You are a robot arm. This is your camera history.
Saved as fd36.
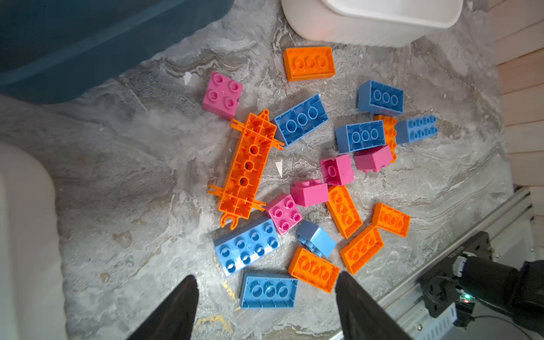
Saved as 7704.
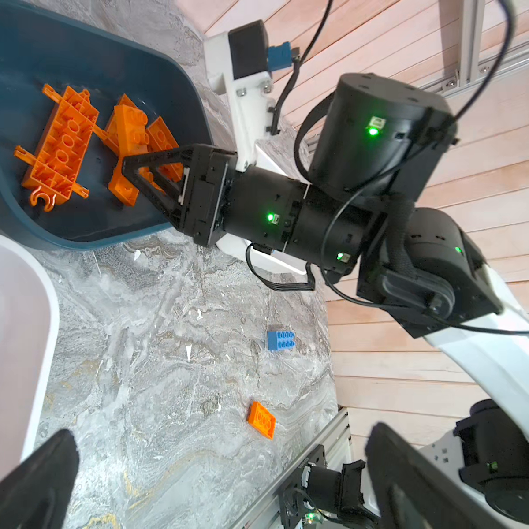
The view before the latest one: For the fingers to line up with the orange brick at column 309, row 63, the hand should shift 5.7 cm to the right.
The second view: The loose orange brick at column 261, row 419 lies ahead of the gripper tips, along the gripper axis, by 25.8 cm.
